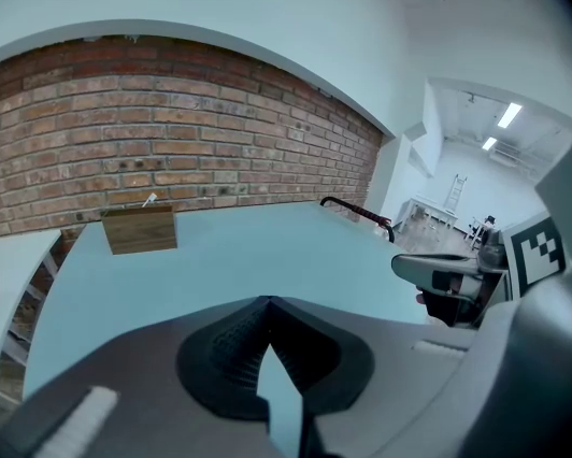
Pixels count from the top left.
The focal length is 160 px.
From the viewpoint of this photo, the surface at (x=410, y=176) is 2422 mm away.
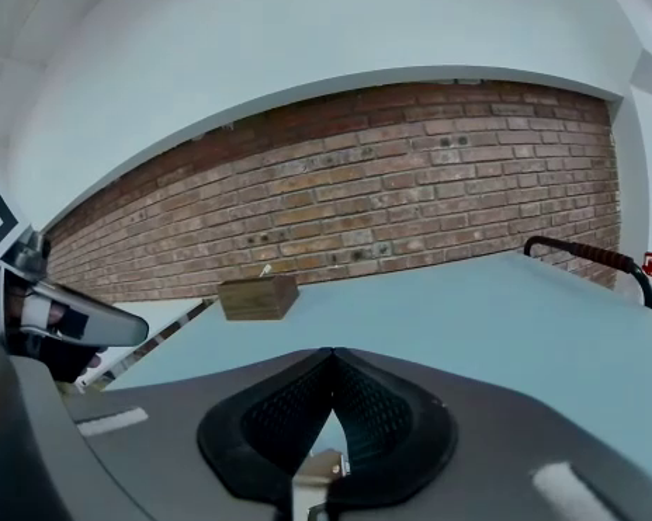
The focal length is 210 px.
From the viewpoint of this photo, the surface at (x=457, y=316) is 404 mm away.
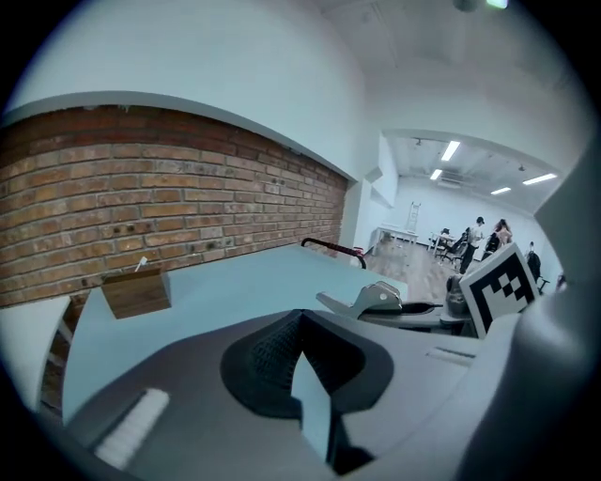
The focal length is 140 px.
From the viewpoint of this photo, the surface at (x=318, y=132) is 781 mm away.
